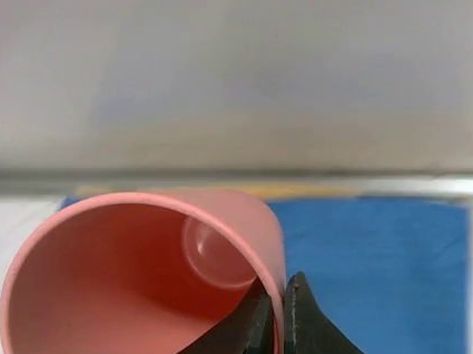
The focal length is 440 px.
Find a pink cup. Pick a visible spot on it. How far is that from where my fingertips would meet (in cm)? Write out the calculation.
Where the fingertips would meet: at (282, 282), depth ~ 14.9 cm
Pink cup: at (129, 274), depth ~ 16.9 cm
Forward = object depth - fingertip depth = 16.9 - 14.9 = 2.0 cm
Right of the fingertips ~ -6.0 cm
Down from the fingertips ~ 0.0 cm
Straight-line distance = sqrt(forward**2 + right**2 + down**2) = sqrt(2.0**2 + (-6.0)**2 + 0.0**2) = 6.3 cm
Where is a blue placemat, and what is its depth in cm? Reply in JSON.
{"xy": [383, 261], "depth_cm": 41.6}
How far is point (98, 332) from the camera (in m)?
0.151
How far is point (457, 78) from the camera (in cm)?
32.4
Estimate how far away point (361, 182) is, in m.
0.467
